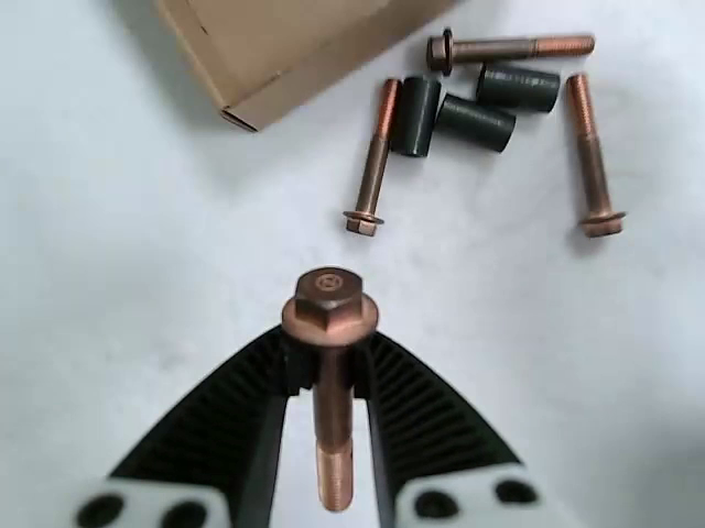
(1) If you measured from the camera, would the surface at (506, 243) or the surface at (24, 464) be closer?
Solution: the surface at (506, 243)
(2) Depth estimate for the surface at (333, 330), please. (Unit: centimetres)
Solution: approximately 11.8 centimeters
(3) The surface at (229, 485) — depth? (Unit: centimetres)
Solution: approximately 8.0 centimeters
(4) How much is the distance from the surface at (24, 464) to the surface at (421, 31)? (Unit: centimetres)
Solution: approximately 32.6 centimeters
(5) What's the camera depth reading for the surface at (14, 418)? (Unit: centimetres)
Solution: approximately 28.8 centimeters
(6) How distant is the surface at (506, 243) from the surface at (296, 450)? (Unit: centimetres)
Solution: approximately 15.6 centimeters
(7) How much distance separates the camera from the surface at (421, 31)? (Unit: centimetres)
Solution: approximately 24.5 centimeters
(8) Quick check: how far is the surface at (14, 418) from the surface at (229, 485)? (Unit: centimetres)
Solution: approximately 27.8 centimeters
